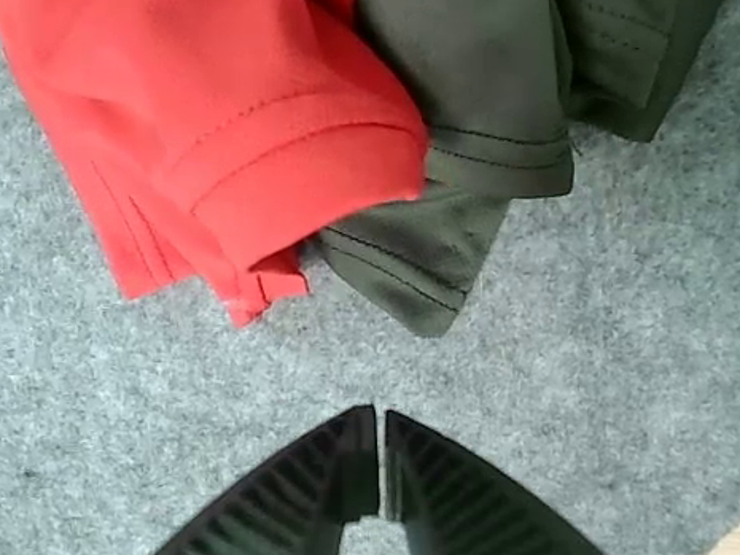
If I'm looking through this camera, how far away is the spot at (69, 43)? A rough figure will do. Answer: 16 cm
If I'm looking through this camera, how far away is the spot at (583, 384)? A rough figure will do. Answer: 21 cm
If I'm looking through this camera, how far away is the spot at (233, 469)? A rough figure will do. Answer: 26 cm
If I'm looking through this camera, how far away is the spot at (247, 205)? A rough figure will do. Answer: 15 cm
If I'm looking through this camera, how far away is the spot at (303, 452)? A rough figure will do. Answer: 12 cm
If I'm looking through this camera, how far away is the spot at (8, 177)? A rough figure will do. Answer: 26 cm
